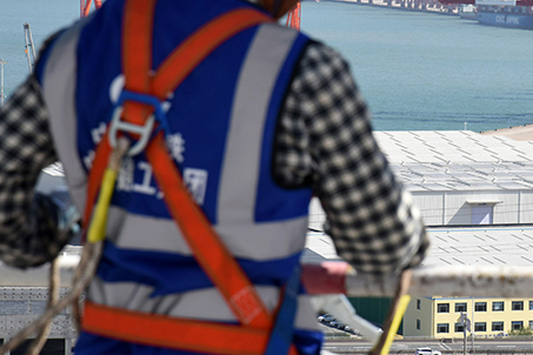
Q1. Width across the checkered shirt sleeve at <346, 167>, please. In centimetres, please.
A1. About 16.8 cm.

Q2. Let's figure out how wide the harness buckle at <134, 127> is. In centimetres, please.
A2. About 7.5 cm.

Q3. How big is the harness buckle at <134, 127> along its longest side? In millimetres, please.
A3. About 106 mm.

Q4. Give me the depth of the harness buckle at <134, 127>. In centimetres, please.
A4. About 232.3 cm.

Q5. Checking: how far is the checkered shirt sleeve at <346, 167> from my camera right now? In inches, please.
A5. About 93.7 in.

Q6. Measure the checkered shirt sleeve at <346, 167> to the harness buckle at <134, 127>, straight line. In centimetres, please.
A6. About 34.0 cm.

